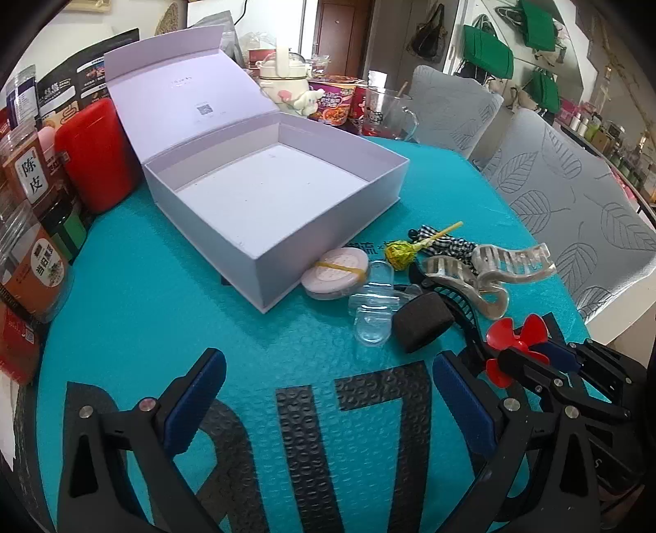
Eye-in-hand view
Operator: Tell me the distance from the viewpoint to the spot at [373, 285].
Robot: The camera is 182 mm from the spot at [373, 285].
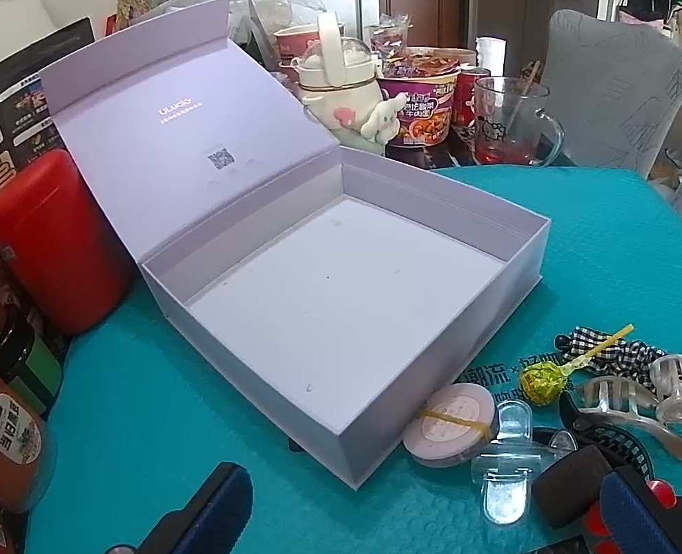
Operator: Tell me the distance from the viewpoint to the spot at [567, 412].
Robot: The camera is 206 mm from the spot at [567, 412].
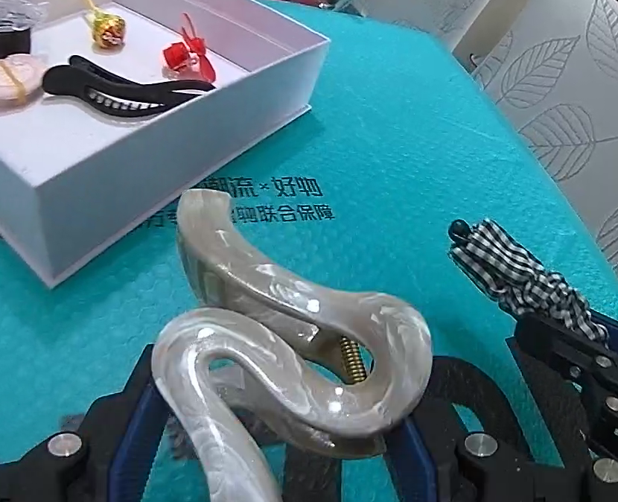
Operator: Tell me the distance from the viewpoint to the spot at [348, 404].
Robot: The camera is 92 mm from the spot at [348, 404].
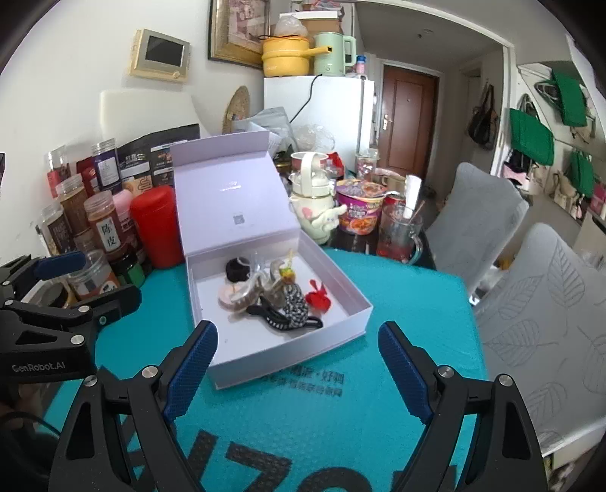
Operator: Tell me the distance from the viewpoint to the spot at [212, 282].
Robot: The camera is 397 mm from the spot at [212, 282].
